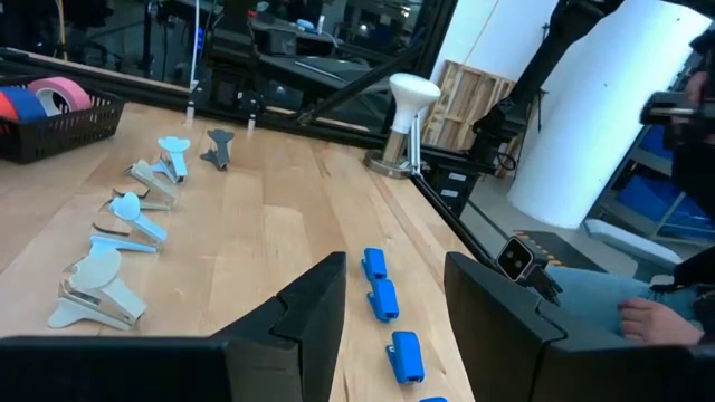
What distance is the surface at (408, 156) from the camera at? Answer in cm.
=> 73.1cm.
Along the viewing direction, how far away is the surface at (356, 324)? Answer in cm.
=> 33.4cm.
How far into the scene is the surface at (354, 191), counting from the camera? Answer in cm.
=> 59.5cm.
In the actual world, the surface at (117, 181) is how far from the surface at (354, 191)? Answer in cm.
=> 32.6cm.
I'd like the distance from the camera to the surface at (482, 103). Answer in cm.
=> 376.6cm.
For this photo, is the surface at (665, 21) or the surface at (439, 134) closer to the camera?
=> The surface at (665, 21).
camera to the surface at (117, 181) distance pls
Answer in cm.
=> 41.2cm.
